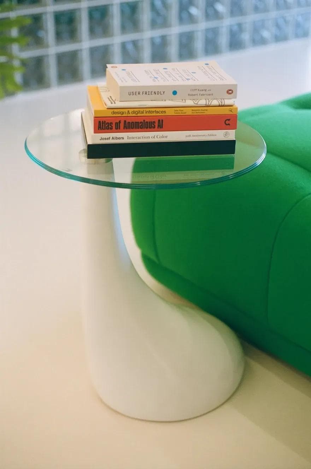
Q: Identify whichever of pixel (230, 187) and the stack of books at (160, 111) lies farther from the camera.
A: Pixel (230, 187).
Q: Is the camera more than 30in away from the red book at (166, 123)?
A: Yes.
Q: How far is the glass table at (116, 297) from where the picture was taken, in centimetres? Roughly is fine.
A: Roughly 158cm.
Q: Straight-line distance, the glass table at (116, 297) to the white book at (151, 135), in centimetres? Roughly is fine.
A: Roughly 30cm.
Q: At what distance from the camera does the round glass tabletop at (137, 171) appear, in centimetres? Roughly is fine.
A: Roughly 144cm.
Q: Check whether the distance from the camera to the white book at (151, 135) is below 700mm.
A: No.
